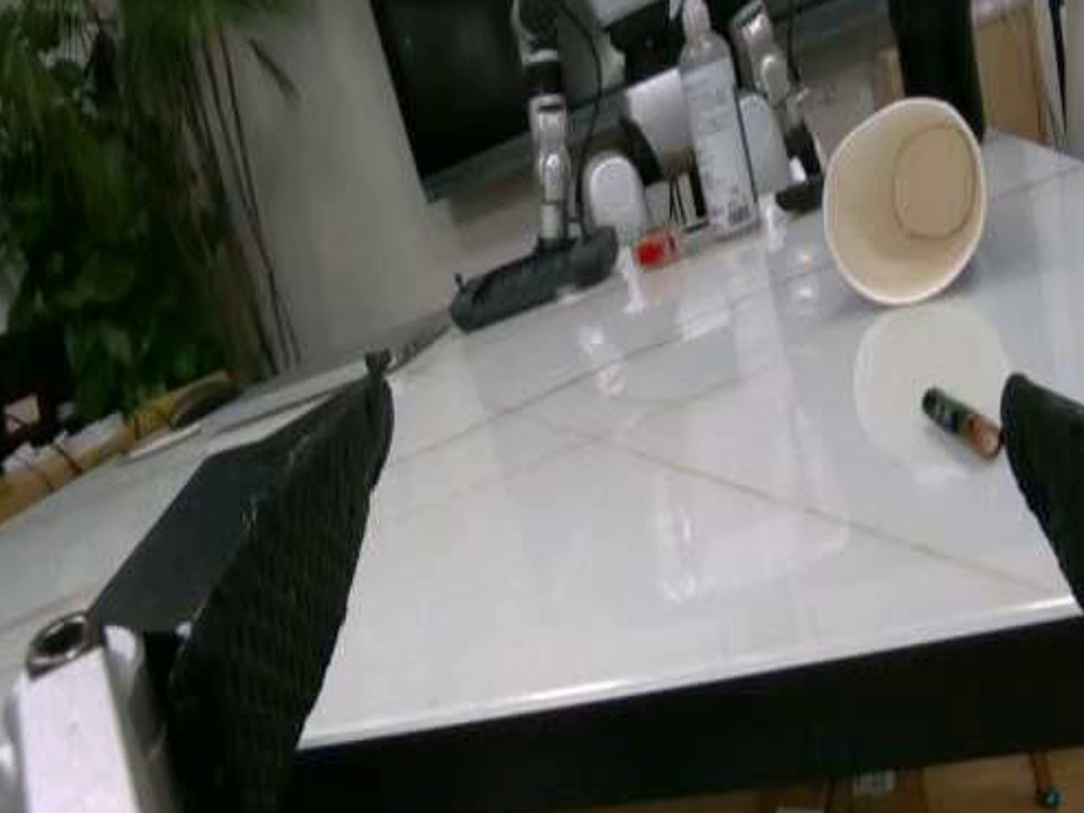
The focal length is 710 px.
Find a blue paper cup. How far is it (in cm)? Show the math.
Position in the image: (908, 201)
Edges: (825, 201), (985, 201)
Apparent size = 985 - 825 = 160 px
Actual size ~ 8.6 cm
Depth = focal length * actual size / apparent size = 710 * 8.6 / 160 = 38.2 cm
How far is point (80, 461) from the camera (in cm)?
152.2
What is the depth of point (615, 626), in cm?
25.3
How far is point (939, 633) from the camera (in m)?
0.197
